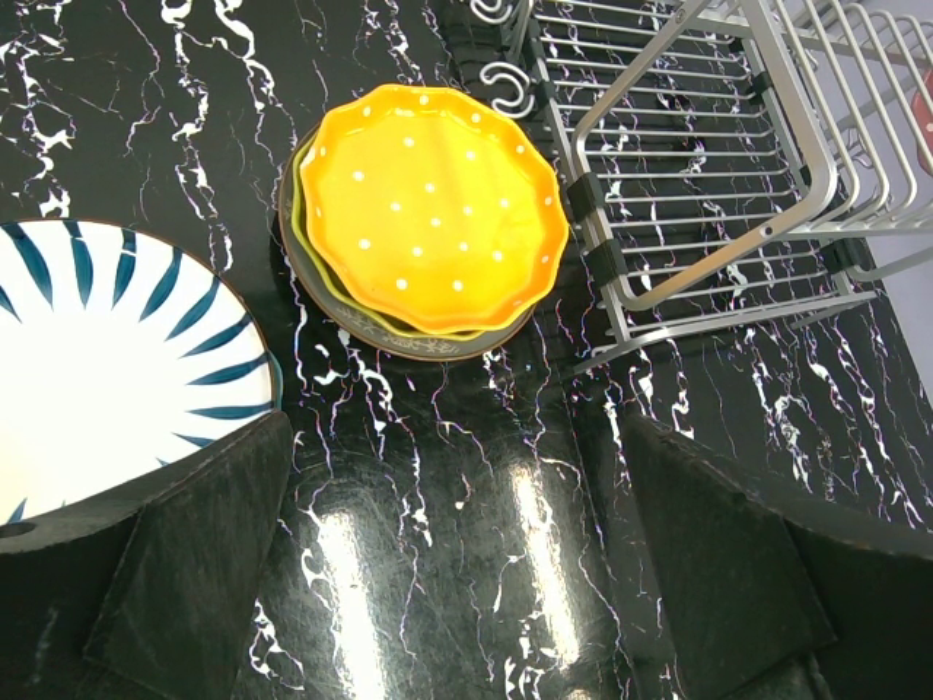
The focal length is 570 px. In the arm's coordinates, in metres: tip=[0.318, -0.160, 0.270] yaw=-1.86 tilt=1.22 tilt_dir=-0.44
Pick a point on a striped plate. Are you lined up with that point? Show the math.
Striped plate: at (134, 360)
Spot straight below the gripper: (309, 497)
Offset right in the picture ≈ -0.111 m
Offset up in the picture ≈ 0.067 m
Picture right, in the arm's axes = (cos(yaw), sin(yaw)) = (cos(-1.86), sin(-1.86)) = (-0.285, -0.958)
Picture up, in the arm's axes = (-sin(yaw), cos(yaw)) = (0.958, -0.285)
Move = offset right × picture right + offset up × picture up = -0.111 × (-0.285, -0.958) + 0.067 × (0.958, -0.285) = (0.096, 0.087) m
Target = tip + move = (0.318, -0.160) + (0.096, 0.087) = (0.414, -0.073) m
Length of the move = √(0.096² + 0.087²) = 0.130 m
Lined up (within 0.02 m)? 0.130 ≥ 0.02, so no
